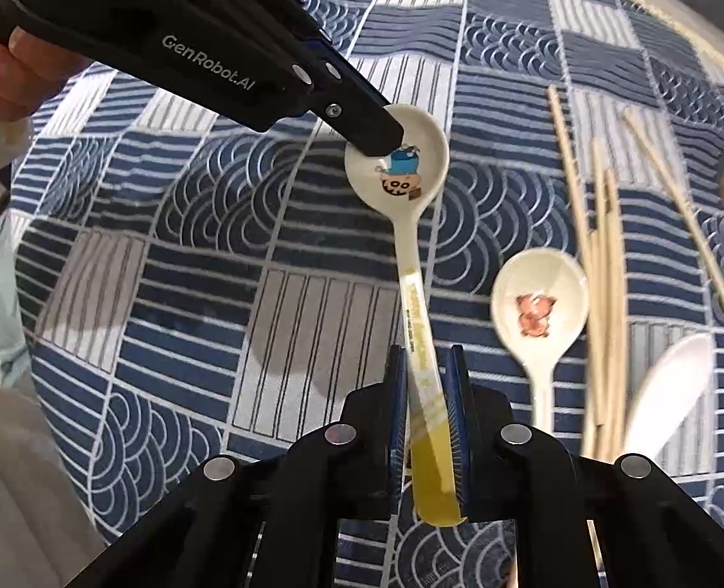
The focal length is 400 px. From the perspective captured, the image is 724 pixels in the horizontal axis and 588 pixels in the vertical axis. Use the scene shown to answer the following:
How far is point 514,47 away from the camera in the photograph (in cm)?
21.5

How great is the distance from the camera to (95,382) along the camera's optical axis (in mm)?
170

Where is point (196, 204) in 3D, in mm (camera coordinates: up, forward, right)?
(46, 197, -90)

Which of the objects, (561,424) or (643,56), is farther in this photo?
(643,56)

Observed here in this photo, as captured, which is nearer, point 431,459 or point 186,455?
point 431,459

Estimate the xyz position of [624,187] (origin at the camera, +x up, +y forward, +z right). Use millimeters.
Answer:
(55, 170, 138)

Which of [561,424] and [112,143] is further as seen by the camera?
[112,143]

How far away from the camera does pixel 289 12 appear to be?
126 millimetres

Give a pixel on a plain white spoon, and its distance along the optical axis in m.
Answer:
(671, 386), 0.133 m

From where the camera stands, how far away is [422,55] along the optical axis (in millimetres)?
218

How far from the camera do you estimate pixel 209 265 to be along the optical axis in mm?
183

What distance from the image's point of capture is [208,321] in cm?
17.4

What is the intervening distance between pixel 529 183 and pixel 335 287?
10.6 cm

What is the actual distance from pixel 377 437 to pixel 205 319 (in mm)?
122

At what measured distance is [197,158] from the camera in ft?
0.68

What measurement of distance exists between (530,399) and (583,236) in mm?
79

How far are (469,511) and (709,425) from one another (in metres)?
0.15

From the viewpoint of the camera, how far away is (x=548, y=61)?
0.21m
